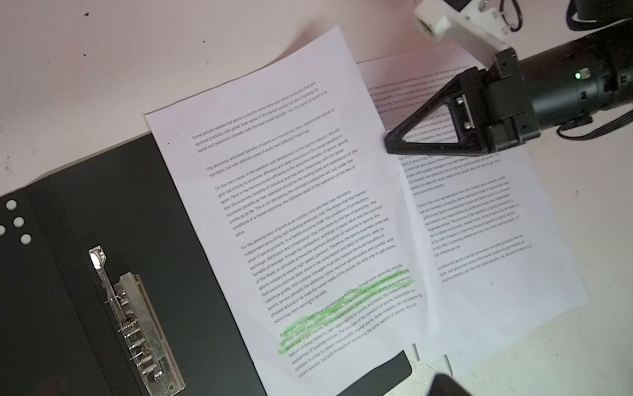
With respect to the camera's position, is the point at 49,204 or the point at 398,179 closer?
the point at 49,204

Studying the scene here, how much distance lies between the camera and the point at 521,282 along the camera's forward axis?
1.488 ft

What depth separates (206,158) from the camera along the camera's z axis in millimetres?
326

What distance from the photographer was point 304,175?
366mm

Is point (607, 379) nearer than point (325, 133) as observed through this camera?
No

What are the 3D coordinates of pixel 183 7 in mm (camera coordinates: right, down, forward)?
(-134, -179, 340)

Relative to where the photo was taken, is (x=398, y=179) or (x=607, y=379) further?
(x=607, y=379)

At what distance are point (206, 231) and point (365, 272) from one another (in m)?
0.164

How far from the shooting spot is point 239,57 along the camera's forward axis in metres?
0.356

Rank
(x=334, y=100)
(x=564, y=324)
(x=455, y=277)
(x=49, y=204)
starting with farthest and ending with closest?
(x=564, y=324)
(x=455, y=277)
(x=334, y=100)
(x=49, y=204)

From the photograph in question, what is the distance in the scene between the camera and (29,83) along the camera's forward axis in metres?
0.272

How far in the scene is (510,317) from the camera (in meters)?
0.441

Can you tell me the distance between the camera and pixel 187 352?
0.297 m

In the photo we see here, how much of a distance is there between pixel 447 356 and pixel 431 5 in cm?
31.5

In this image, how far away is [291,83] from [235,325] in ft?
0.758

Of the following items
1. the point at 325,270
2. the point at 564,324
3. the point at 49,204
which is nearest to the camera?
the point at 49,204

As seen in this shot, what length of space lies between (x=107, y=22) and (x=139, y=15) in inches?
1.22

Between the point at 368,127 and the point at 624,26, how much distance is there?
0.194 meters

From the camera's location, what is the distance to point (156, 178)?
305mm

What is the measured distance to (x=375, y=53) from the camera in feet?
1.383

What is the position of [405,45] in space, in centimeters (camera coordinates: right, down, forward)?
(9.5, -16.2, 43.9)

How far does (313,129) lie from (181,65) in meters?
0.145

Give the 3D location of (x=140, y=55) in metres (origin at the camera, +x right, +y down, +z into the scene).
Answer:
(-0.168, -0.128, 0.315)
